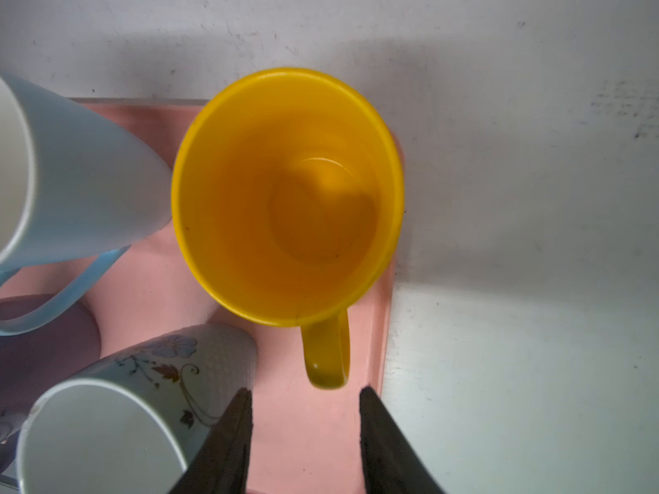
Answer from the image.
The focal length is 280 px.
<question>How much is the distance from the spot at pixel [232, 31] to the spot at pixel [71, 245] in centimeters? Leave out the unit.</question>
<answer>16.7</answer>
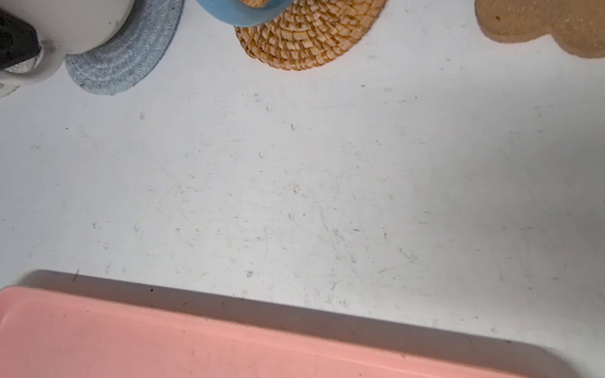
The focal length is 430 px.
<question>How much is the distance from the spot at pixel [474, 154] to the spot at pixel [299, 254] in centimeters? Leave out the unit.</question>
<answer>10.2</answer>
